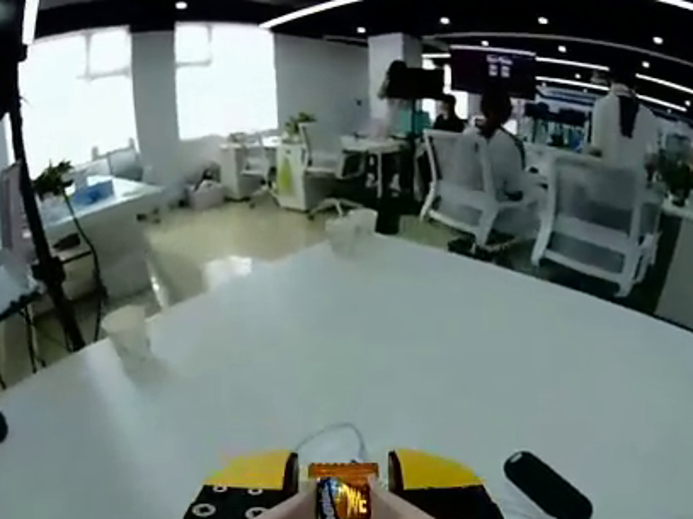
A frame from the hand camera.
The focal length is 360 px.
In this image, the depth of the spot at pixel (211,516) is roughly 61 millimetres.
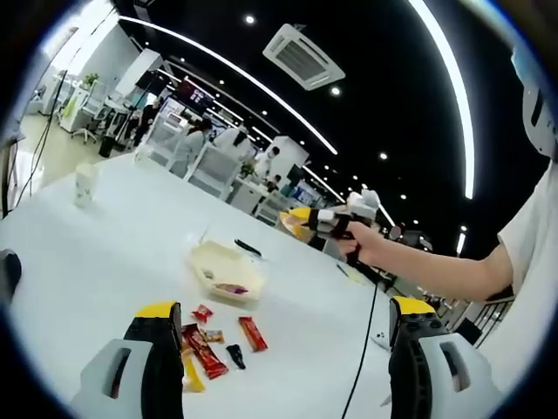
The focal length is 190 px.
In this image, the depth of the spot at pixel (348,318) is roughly 631 millimetres.
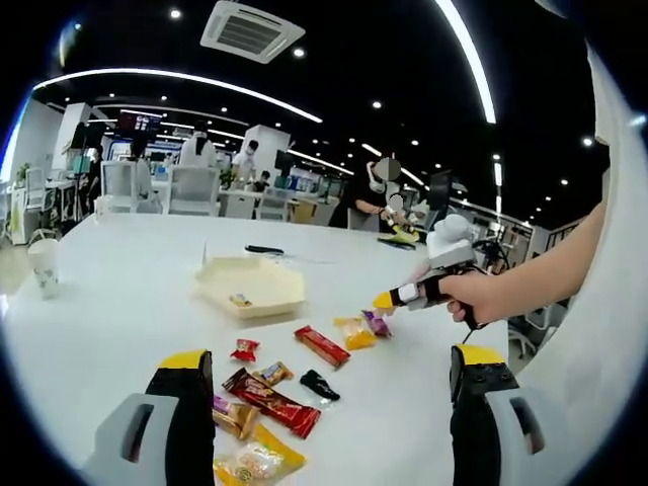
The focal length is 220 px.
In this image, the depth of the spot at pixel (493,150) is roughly 2950 millimetres.
